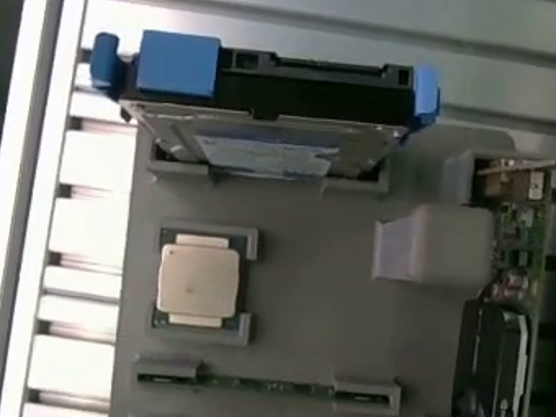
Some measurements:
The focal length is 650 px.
1. What distance separates the hard drive near x=264, y=107 from the gray tray near x=311, y=319? Tell me briefly.
About 17.2 cm apart.
2. What distance separates the CPU near x=201, y=282 from point x=94, y=92? Tell me briefly.
About 13.1 cm apart.
3. What distance separates point x=380, y=123 from point x=502, y=216? Tell me briefly.
About 14.2 cm apart.
